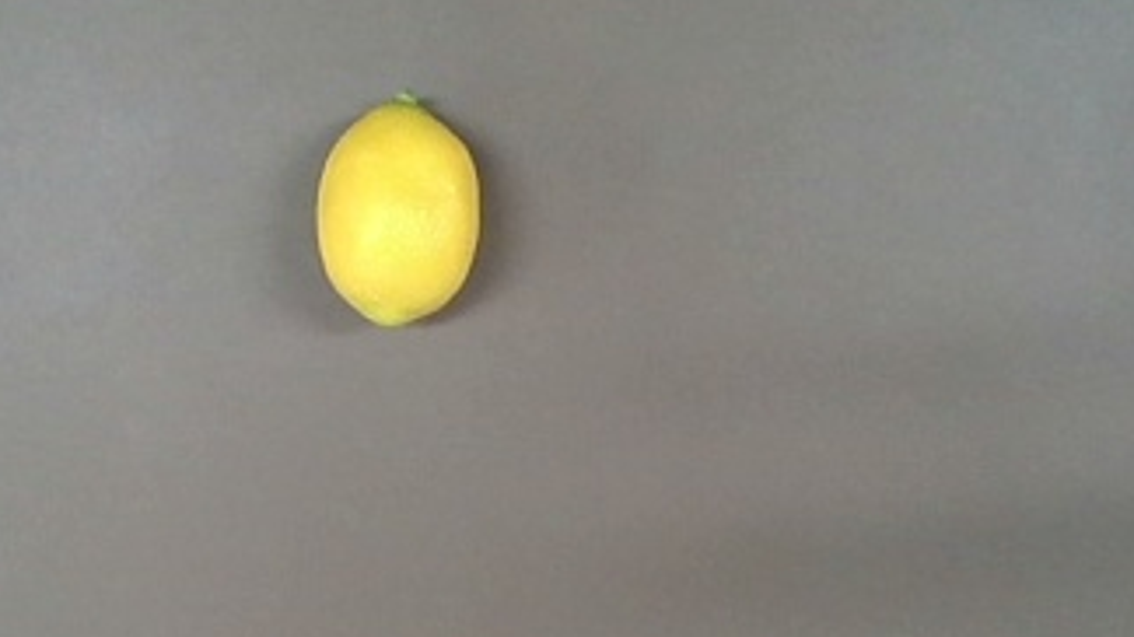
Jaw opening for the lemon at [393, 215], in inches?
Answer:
2.5
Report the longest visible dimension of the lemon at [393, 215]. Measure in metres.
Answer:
0.088
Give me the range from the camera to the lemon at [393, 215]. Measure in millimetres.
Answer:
517
